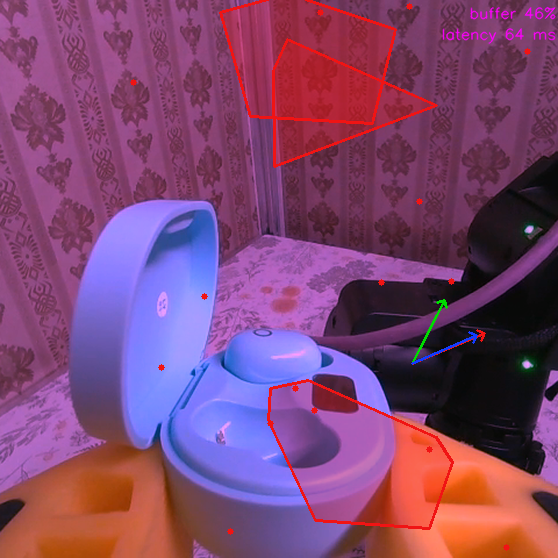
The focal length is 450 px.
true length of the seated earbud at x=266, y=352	0.021 meters.
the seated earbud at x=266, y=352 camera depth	0.092 meters.
